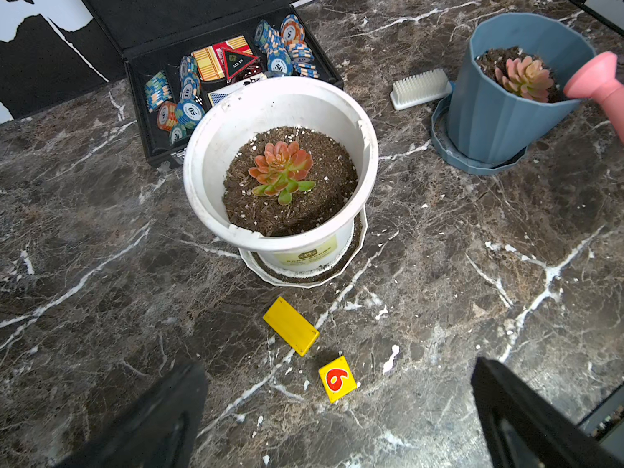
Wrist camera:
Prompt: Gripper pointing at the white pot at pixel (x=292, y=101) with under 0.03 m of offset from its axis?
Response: No.

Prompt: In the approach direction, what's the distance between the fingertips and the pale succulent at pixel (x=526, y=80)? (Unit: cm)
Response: 28.8 cm.

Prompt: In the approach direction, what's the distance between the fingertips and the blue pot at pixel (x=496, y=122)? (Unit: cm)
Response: 25.8 cm.

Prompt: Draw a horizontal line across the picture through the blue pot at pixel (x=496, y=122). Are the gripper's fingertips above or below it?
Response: Below.

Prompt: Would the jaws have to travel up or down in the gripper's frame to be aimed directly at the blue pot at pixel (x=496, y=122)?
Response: Up.

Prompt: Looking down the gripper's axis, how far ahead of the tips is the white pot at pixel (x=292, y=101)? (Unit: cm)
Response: 23.8 cm.

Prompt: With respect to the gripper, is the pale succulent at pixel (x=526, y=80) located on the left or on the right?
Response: Right.

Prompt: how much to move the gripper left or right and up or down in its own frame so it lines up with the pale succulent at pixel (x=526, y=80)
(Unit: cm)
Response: Right: 21.7 cm; up: 7.0 cm.

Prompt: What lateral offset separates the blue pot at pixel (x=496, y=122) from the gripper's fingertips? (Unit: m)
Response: Right: 0.176 m.

